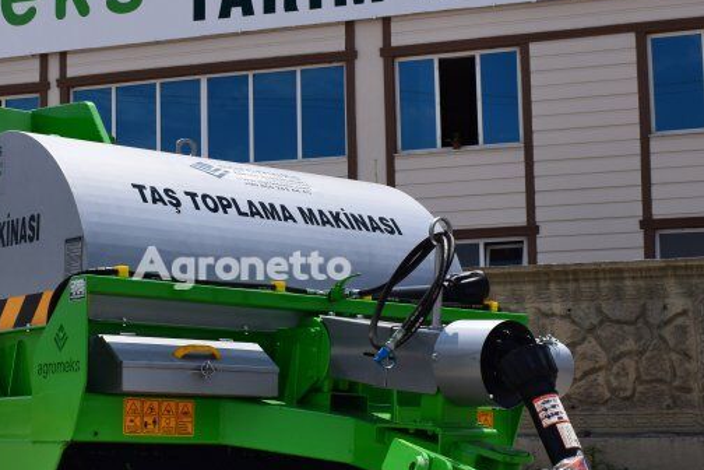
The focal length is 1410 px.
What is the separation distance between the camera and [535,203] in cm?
2019

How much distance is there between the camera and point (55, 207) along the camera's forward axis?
5.88 meters

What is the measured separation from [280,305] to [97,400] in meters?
0.98

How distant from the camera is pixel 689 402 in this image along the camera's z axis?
454 inches

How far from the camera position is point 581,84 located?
793 inches

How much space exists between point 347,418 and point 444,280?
105 centimetres

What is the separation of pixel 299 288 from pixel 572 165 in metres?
14.1

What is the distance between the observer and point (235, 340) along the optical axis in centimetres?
603

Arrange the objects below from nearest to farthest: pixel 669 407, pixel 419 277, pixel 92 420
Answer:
1. pixel 92 420
2. pixel 419 277
3. pixel 669 407

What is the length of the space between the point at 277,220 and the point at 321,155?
14.6 meters

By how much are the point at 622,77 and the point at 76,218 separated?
49.9ft

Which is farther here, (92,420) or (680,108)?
(680,108)

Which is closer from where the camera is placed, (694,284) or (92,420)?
(92,420)

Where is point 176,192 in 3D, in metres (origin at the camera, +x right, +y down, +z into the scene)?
(-0.78, -0.19, 6.26)

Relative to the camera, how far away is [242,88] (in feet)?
70.4

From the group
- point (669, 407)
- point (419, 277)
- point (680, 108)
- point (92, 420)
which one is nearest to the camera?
point (92, 420)

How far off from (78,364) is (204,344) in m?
0.54

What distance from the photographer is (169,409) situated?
18.6ft

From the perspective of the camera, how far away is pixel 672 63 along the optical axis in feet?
65.8

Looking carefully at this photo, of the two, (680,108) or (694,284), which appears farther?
(680,108)

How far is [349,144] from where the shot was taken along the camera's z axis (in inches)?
823

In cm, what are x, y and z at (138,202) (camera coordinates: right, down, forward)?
(-92, -14, 604)

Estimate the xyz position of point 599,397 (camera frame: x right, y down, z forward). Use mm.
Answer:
(2019, 1332, 11731)
